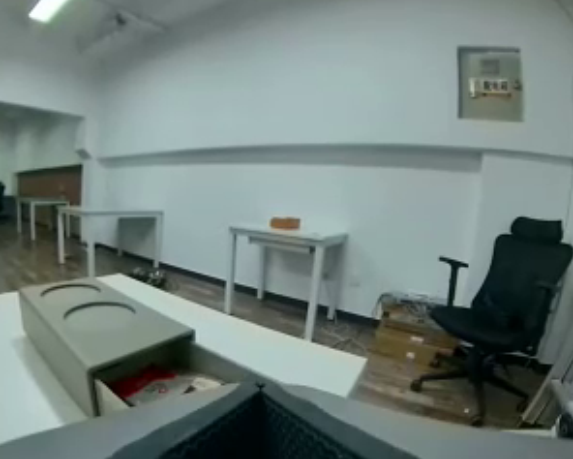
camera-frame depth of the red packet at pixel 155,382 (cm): 23
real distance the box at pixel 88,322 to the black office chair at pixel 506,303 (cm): 205
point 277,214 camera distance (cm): 265
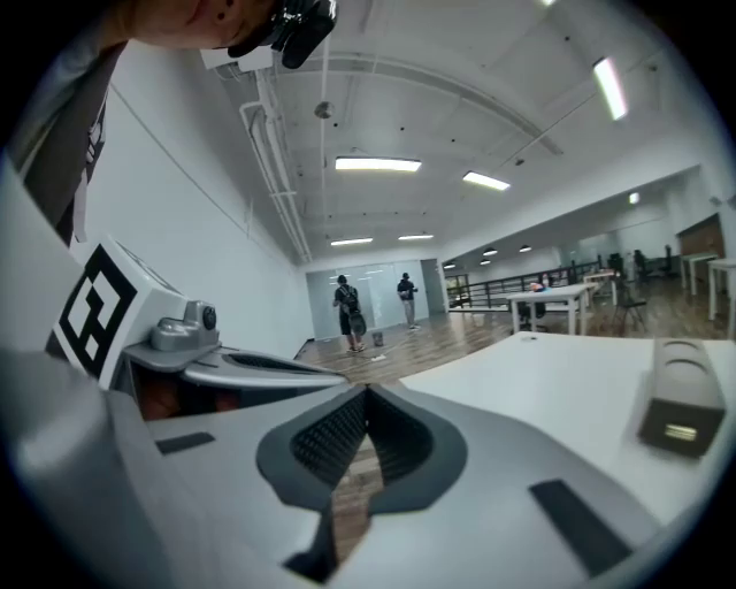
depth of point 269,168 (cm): 154
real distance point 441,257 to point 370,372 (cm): 504
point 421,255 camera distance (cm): 585
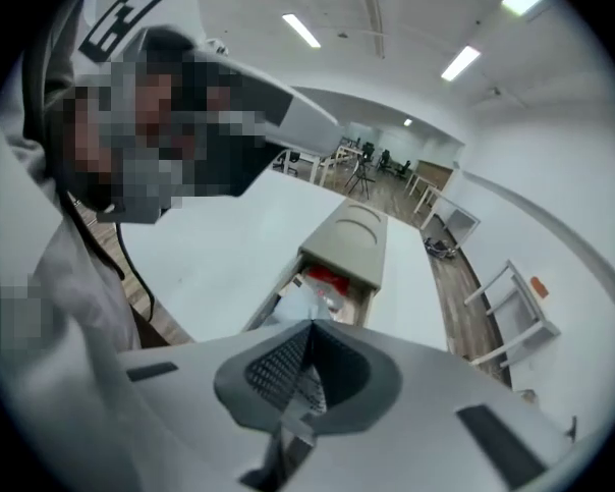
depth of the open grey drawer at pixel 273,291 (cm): 16
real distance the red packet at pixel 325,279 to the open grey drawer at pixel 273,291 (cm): 8
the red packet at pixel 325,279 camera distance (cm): 21
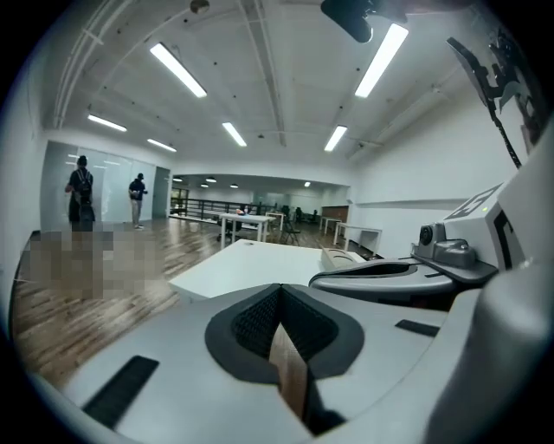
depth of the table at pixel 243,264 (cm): 52
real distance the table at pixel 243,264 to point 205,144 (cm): 587
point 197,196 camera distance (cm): 531
